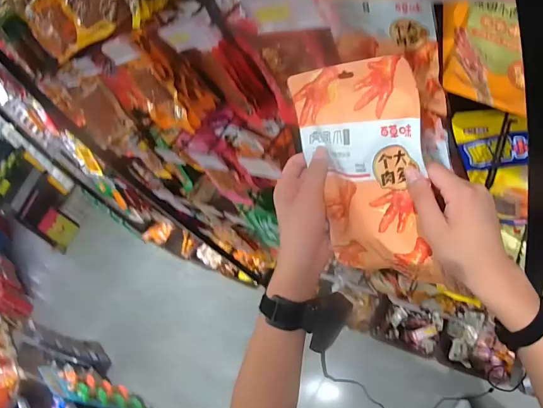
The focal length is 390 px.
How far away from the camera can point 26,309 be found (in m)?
3.628

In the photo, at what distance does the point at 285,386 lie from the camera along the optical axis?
1.351 feet

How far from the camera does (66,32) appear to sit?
0.766 meters

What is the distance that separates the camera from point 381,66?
1.099ft

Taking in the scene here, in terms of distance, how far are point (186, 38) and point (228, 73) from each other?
0.212 m

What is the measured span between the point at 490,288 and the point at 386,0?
1.128ft

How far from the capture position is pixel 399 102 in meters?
0.335

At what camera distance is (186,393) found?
1891 millimetres

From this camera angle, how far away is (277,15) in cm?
34.5

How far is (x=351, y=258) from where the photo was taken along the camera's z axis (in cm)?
46.3

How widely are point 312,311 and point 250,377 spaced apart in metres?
0.106

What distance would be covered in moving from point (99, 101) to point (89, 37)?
27.1 centimetres

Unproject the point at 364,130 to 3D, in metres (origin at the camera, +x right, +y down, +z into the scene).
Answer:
(0.091, -0.073, 0.372)

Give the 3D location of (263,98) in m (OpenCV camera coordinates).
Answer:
(-0.019, -0.185, 0.672)

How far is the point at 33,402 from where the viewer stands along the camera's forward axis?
56.74 inches

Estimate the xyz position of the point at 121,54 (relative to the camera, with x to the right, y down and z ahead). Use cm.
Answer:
(-25.0, -23.7, 56.3)
